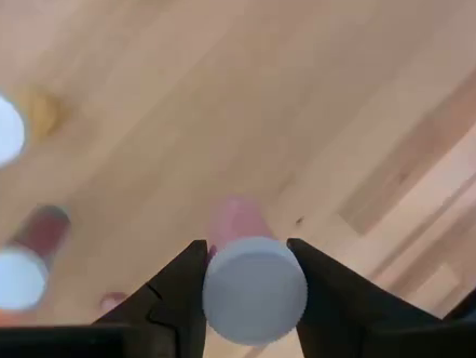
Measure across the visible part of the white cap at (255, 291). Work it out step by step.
Actual size ≈ 2.7 cm
Edges: (255, 237), (255, 345)
Size in pixels = 345 − 237 = 108 px
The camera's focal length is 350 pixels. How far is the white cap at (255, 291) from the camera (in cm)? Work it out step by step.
Depth = focal length × actual size ÷ size in pixels = 350 × 2.7 ÷ 108 = 8.8 cm
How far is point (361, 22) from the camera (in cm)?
19.3
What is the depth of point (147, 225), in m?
0.208
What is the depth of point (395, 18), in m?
0.195
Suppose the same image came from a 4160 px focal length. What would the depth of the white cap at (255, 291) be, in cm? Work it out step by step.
Depth = focal length × actual size ÷ size in pixels = 4160 × 2.7 ÷ 108 = 104.0 cm
